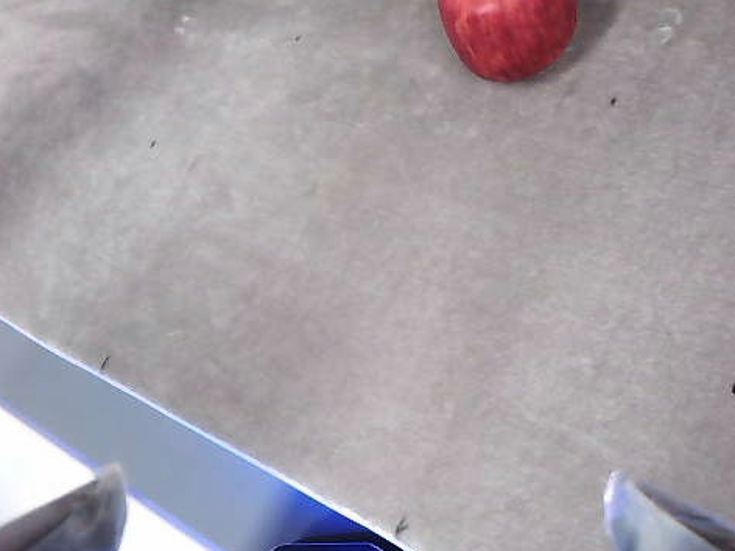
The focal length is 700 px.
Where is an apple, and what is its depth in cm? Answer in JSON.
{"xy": [506, 25], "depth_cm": 35.2}
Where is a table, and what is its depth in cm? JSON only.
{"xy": [327, 265], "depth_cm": 40.6}
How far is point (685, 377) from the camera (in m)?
0.320
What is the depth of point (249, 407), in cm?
39.3
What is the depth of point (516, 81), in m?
0.402
